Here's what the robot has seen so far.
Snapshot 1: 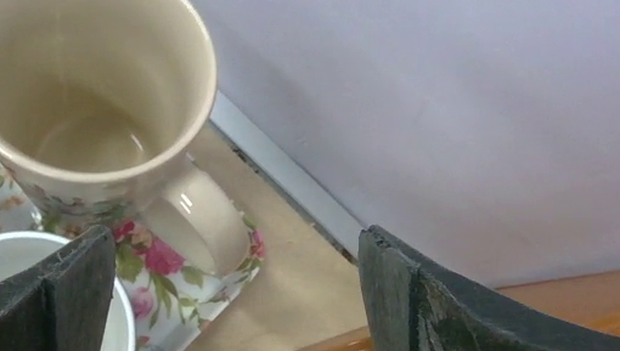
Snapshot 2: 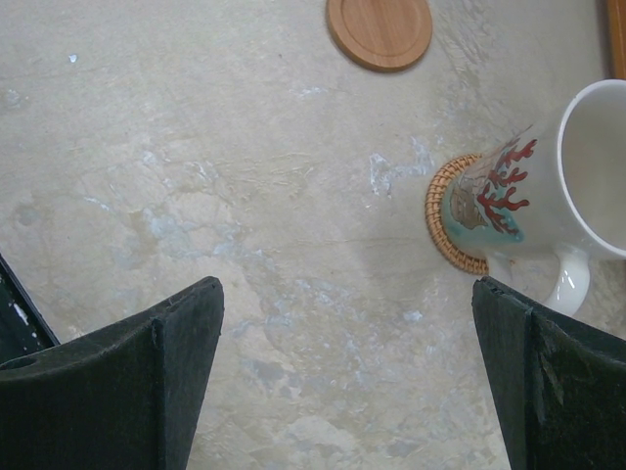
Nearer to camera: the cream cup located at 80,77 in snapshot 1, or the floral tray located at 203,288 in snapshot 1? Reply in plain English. I'd say the cream cup.
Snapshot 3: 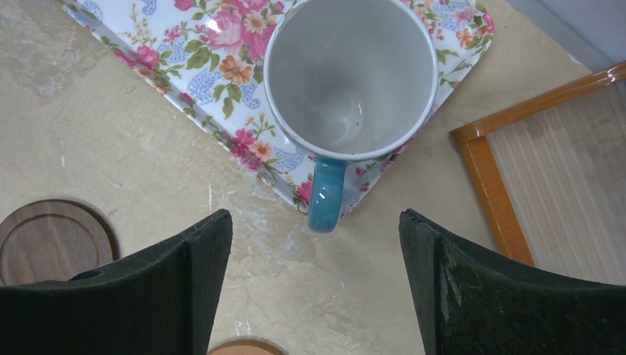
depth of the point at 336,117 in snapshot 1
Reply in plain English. Depth: 0.316 metres.
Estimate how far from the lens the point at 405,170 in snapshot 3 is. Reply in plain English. The camera is 0.257 metres from the point at 405,170 in snapshot 3.
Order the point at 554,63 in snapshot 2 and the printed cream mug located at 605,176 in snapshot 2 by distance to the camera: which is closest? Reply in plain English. Pretty sure it's the printed cream mug located at 605,176 in snapshot 2.
